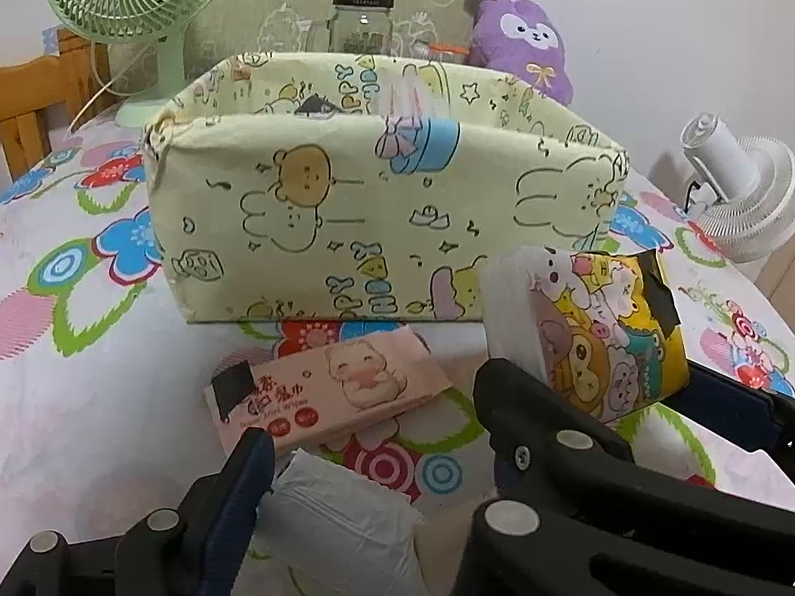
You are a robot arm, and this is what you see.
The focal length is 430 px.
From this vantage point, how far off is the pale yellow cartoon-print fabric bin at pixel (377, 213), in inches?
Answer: 6.1 in
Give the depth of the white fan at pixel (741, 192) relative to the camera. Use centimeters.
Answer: 55.0 cm
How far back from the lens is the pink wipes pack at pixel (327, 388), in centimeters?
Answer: 16.3 cm
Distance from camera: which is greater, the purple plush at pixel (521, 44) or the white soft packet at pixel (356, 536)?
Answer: The purple plush
